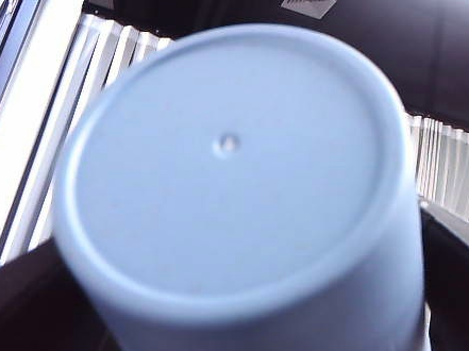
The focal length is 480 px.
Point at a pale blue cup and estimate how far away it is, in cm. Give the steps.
Position in the image: (230, 176)
Edges: (53, 195), (416, 195)
Size in pixels = 416 - 53 = 363 px
Real size ~ 6.2 cm
Distance from the camera = focal length * real size / size in pixels = 480 * 6.2 / 363 = 8.2 cm
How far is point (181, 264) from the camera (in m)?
0.073
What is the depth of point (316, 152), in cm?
8.1
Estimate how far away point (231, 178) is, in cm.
8.0
